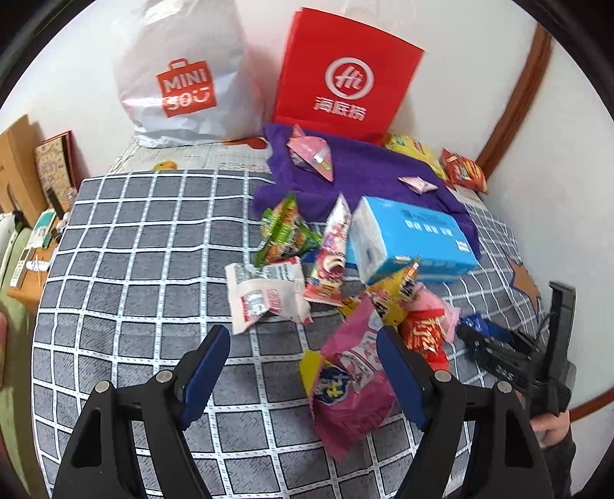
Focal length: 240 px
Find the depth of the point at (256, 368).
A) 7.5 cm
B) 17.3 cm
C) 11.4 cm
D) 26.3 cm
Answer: B
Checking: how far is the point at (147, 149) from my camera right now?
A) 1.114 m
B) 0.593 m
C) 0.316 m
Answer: C
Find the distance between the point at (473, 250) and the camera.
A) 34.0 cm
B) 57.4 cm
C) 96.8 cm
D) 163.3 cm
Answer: A
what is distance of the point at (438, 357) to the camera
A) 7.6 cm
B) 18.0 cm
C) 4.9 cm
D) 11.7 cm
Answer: B
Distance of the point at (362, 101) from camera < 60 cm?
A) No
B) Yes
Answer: B
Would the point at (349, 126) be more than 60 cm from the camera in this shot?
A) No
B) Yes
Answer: A
